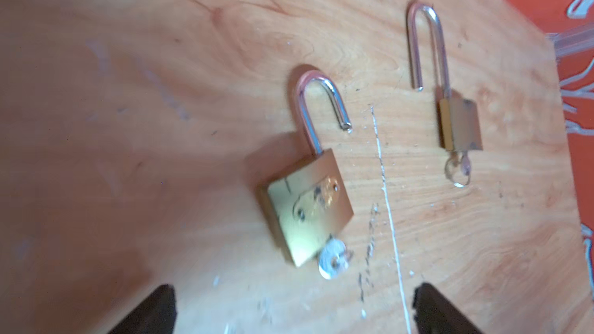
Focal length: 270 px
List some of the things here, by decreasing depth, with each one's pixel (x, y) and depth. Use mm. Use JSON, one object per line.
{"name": "brass padlock", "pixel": [461, 131], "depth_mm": 235}
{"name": "brass padlock", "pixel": [311, 205], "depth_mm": 133}

